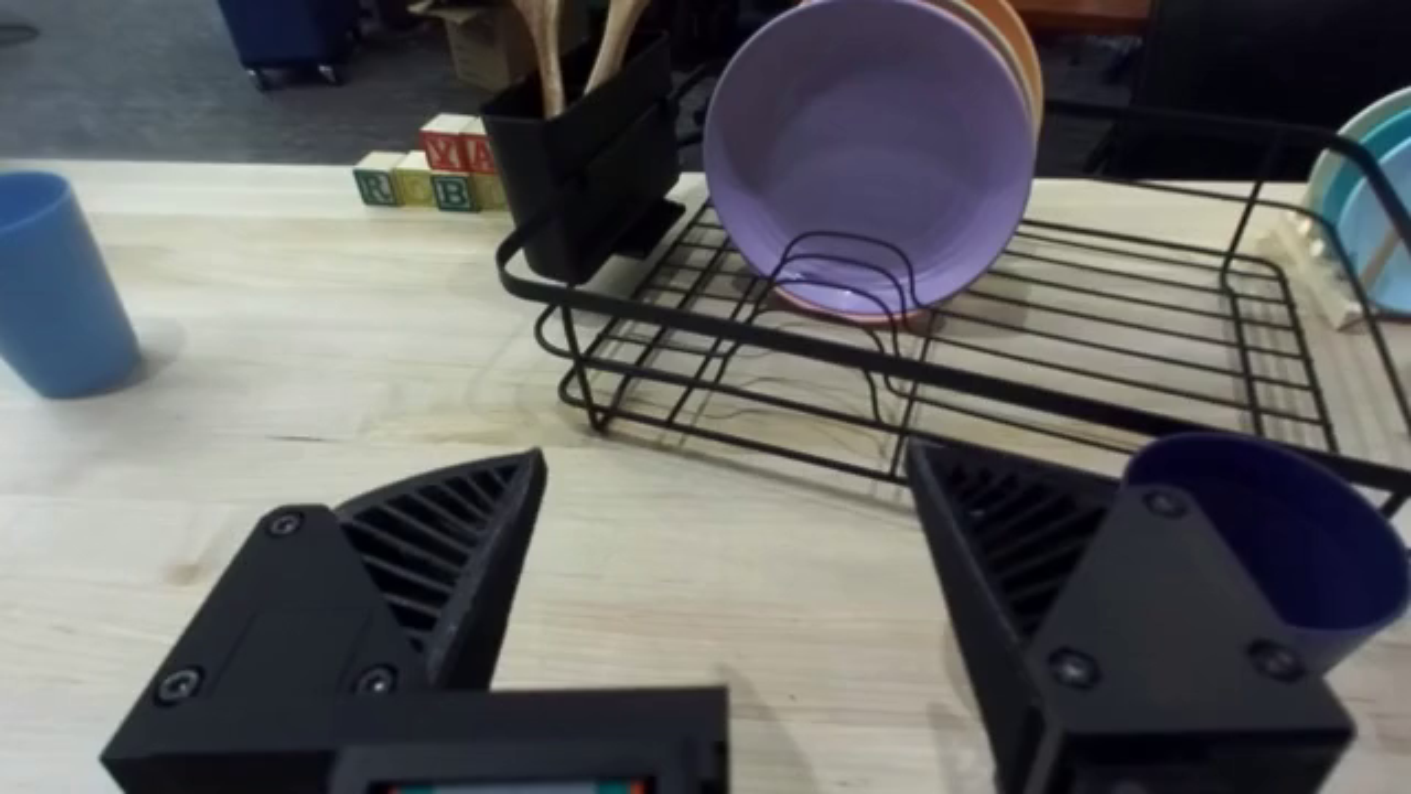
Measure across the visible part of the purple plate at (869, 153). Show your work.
Real size ≈ 17.3 cm
Edges: (704, 161), (1032, 161)
Apparent size = 1032 - 704 = 328 px
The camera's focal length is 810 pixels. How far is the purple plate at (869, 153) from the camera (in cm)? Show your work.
Distance = focal length * real size / apparent size = 810 * 17.3 / 328 = 42.7 cm
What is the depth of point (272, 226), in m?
0.582
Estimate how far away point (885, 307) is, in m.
0.462
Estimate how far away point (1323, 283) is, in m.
0.492
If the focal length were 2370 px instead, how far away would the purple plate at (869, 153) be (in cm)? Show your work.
Distance = focal length * real size / apparent size = 2370 * 17.3 / 328 = 125.0 cm
